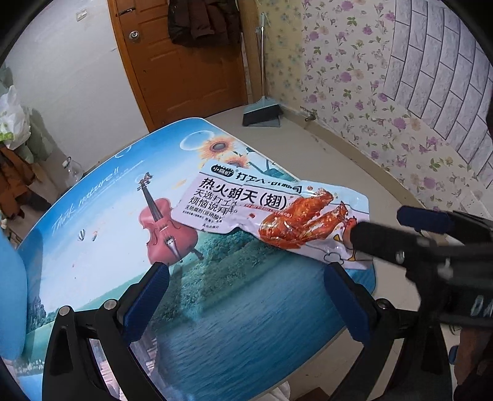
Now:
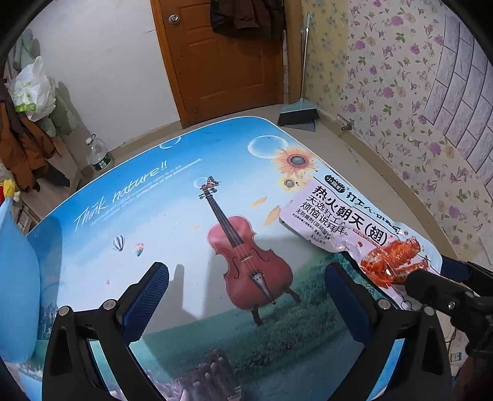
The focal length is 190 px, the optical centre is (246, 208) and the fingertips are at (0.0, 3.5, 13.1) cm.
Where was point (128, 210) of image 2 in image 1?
[89, 210]
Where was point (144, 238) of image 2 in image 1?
[99, 227]
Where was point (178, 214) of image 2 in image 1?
[123, 204]
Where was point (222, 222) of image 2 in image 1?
[150, 205]
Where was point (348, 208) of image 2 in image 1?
[238, 187]
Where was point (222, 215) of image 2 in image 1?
[150, 199]
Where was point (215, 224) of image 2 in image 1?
[145, 207]
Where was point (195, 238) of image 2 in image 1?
[132, 219]
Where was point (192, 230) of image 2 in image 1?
[130, 214]
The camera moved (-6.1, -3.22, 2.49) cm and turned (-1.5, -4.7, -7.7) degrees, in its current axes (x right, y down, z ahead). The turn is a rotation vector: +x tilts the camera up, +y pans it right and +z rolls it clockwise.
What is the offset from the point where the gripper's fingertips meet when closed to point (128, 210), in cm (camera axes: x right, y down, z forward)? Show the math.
In image 1: (89, 210)
Lens distortion: too large to triangulate
Depth ≈ 17.9 cm
Right of the camera ≈ -12.9 cm
Down from the camera ≈ 0.2 cm
From the fingertips = (right, down, depth) − fingertips = (-12.9, 0.2, 17.9) − (0.0, 3.5, 13.1) = (-12.9, -3.3, 4.8) cm
If I closed now, would that point be between the fingertips? no
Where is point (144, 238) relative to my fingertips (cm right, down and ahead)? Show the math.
In image 1: (99, 227)
Lens distortion: too large to triangulate
Depth ≈ 15.5 cm
Right of the camera ≈ -9.3 cm
Down from the camera ≈ 2.8 cm
From the fingertips = (right, down, depth) − fingertips = (-9.3, 2.8, 15.5) − (0.0, 3.5, 13.1) = (-9.3, -0.7, 2.4) cm
If I closed now, would that point be between the fingertips? no
